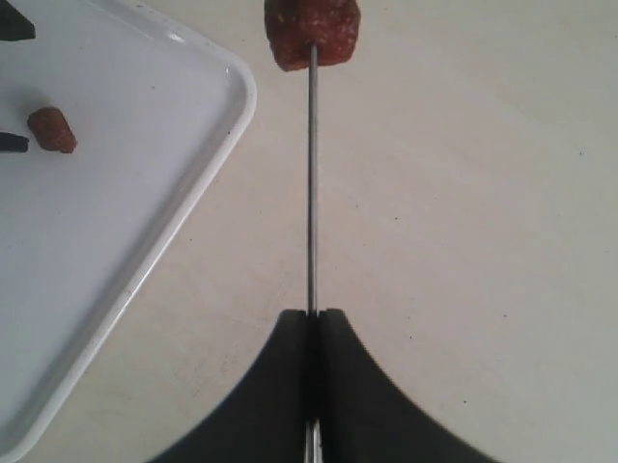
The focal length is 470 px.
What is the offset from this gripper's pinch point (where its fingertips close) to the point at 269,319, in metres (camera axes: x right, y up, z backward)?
(-0.022, -0.024, -0.136)

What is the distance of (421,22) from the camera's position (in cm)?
28.7

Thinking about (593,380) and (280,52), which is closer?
(280,52)

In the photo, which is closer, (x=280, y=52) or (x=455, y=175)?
(x=280, y=52)

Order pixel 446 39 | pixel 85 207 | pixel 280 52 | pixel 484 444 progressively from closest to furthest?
pixel 280 52 → pixel 484 444 → pixel 85 207 → pixel 446 39

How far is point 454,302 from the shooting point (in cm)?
25.7

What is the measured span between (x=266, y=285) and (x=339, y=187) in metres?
0.068

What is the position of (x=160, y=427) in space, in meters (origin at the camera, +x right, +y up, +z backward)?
(-0.075, -0.110, -0.246)

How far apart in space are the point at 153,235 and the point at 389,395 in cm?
20.8

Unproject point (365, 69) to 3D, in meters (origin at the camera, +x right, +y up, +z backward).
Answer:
(0.034, 0.085, -0.282)

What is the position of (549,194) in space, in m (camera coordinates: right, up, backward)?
(0.136, 0.011, -0.268)

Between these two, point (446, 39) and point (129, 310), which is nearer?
point (129, 310)

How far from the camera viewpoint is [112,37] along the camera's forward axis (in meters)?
0.285

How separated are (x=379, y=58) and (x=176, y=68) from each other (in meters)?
0.120

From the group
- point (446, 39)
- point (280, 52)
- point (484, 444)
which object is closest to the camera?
point (280, 52)

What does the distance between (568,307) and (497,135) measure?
10.1 centimetres

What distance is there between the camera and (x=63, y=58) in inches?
11.11

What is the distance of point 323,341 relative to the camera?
9.8cm

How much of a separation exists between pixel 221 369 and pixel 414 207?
0.136 meters

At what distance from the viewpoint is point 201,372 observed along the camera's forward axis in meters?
0.251

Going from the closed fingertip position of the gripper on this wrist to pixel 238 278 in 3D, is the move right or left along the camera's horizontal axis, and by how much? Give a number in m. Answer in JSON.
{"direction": "left", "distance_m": 0.039}

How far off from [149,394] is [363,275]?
0.421ft

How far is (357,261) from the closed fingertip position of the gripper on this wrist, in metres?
0.144

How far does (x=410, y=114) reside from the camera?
0.277 metres

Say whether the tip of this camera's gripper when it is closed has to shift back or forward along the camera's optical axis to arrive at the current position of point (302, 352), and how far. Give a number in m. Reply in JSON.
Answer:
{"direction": "back", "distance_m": 0.027}

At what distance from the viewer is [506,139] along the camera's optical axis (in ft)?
0.899

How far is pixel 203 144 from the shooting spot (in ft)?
0.893
